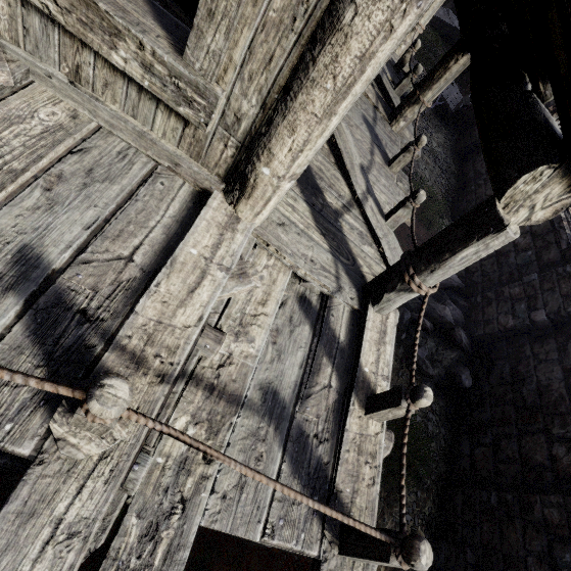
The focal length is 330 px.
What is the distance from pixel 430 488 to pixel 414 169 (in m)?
9.82

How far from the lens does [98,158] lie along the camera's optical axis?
8.67 ft

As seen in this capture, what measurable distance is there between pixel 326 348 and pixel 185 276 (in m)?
1.68

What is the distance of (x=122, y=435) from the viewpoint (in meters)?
2.00

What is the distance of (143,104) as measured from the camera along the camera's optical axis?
2609mm

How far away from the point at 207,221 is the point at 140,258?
2.16 ft

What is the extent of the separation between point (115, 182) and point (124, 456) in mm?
2030

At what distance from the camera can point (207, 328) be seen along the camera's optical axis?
276 centimetres

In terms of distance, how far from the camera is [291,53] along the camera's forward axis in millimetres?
2053

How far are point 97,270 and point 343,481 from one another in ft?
8.81

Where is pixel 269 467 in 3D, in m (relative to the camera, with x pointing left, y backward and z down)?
(0.13, -2.69, 1.49)

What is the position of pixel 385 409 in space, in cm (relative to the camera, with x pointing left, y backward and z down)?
(-95, -309, 116)

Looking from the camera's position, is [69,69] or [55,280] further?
[69,69]

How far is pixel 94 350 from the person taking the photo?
2184 mm

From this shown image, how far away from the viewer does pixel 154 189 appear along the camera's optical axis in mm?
2805

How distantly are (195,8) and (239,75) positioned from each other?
24.9 feet

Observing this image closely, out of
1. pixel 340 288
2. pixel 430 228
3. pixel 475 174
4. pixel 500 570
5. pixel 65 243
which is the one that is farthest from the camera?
pixel 475 174

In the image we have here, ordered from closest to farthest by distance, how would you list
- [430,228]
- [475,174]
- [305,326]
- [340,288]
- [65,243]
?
[65,243], [305,326], [340,288], [430,228], [475,174]

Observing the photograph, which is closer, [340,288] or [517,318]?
[340,288]

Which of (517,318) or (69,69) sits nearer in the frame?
(69,69)

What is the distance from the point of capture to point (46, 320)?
2.09 m

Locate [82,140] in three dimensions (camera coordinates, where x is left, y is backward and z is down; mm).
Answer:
(1623, -2614, -1161)

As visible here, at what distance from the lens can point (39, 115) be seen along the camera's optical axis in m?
2.49
